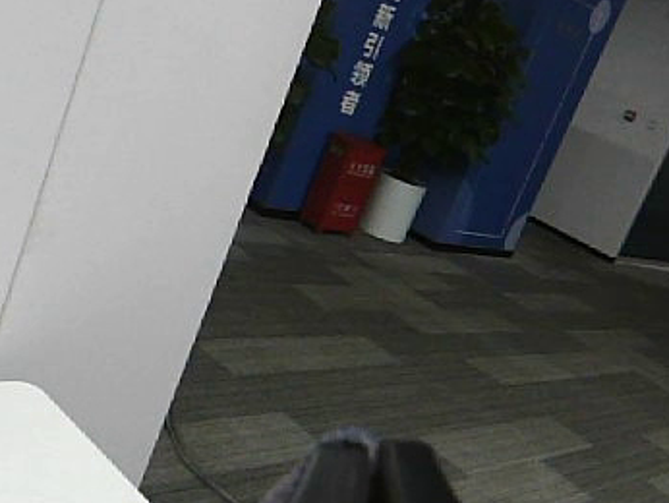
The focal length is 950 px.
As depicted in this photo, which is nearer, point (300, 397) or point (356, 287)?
point (300, 397)

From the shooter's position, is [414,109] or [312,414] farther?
[414,109]

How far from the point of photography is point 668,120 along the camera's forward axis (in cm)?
695.0

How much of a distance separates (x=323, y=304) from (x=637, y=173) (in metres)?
3.729

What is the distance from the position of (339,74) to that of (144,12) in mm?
4324

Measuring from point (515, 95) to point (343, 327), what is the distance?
2.475m

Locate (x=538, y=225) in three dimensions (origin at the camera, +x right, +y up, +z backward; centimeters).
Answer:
(164.3, 21.0, -762.9)

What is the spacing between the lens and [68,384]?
4.706 ft

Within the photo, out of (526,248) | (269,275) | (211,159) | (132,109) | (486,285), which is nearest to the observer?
(132,109)

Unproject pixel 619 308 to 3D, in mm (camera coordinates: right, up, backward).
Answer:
(1875, -375, -6221)

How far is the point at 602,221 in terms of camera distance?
23.836ft

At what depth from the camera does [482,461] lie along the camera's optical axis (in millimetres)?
3285

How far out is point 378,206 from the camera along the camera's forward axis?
229.80 inches

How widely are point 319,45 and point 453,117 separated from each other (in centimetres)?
109.0

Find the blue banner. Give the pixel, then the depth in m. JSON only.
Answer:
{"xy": [524, 14], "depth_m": 6.270}

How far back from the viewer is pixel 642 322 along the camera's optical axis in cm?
609.1

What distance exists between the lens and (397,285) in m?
4.952

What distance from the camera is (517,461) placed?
11.109 ft
